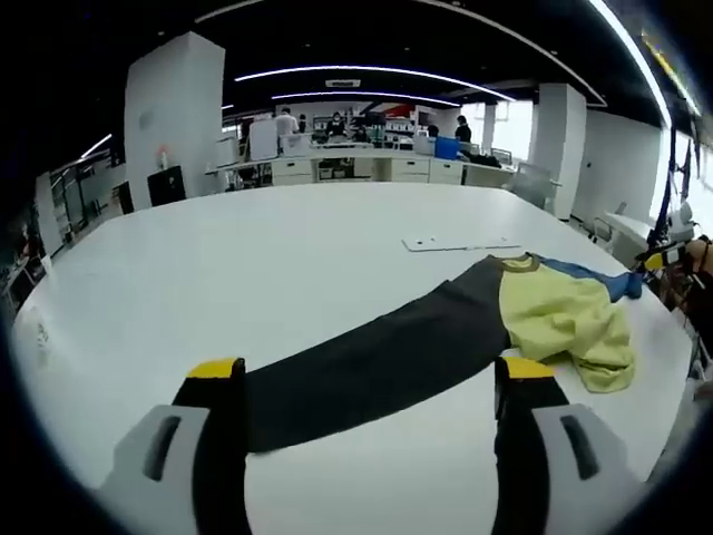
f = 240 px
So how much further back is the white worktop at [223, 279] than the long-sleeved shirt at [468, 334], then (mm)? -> 84 millimetres
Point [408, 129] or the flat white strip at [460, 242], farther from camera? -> point [408, 129]
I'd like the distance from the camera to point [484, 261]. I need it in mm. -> 395 millimetres
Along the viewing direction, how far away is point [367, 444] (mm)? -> 149 millimetres
